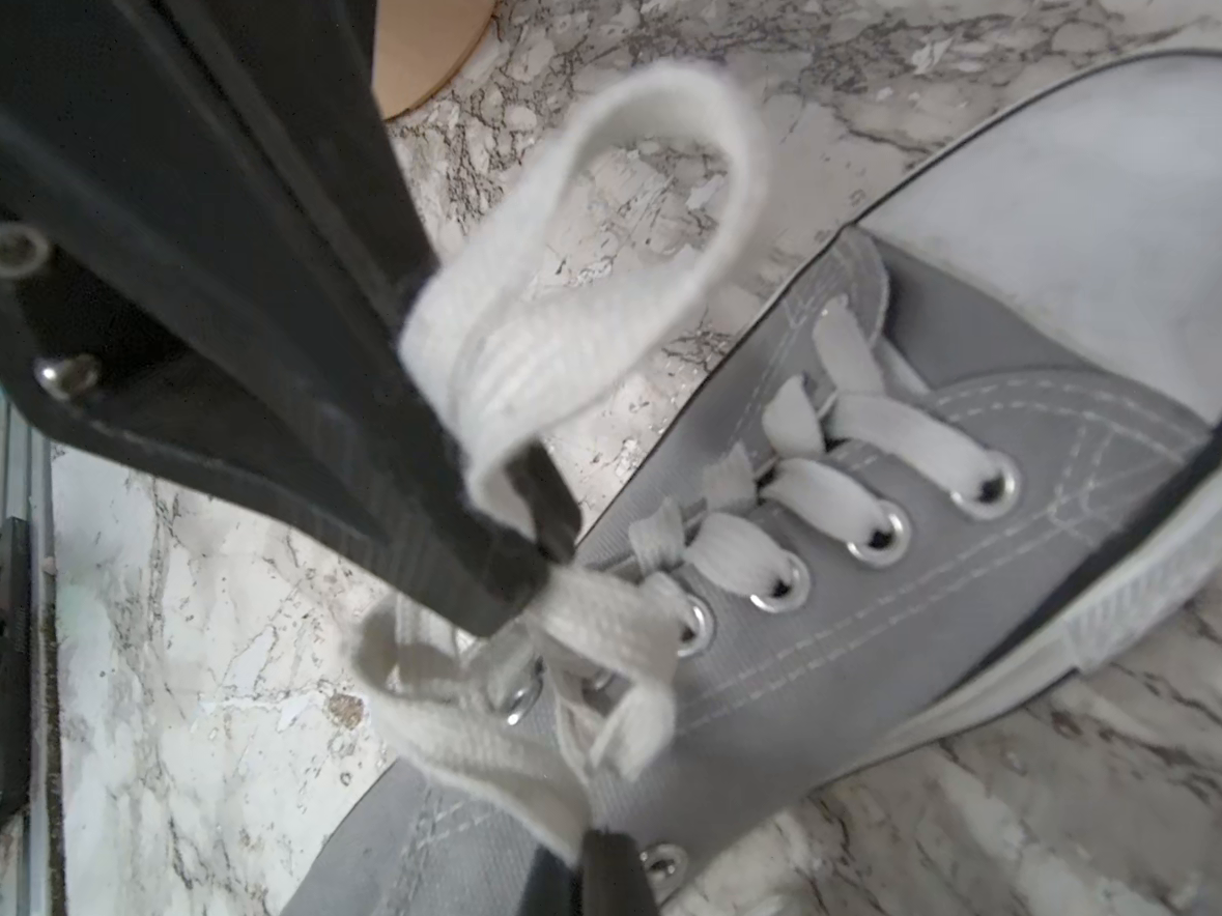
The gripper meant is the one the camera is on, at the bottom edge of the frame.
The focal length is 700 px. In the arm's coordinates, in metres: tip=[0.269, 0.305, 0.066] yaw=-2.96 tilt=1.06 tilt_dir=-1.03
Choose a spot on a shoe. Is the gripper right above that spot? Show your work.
Shoe: pixel (965, 430)
Where the gripper would land: (734, 890)
Gap right in the image ≈ 0.060 m
Gap up in the image ≈ 0.057 m
Image right, in the arm's axes = (cos(yaw), sin(yaw)) = (cos(-2.96), sin(-2.96)) = (-0.984, -0.181)
Image up, in the arm's axes = (-sin(yaw), cos(yaw)) = (0.181, -0.984)
Move = gap right × image right + gap up × image up = 0.060 × (-0.984, -0.181) + 0.057 × (0.181, -0.984) = (-0.049, -0.067) m
Goal = tip + move = (0.269, 0.305) + (-0.049, -0.067) = (0.220, 0.238) m
Length of the move = √((-0.049)² + (-0.067)²) = 0.083 m
Lined up (within 0.02 m)? 0.083 ≥ 0.02, so no
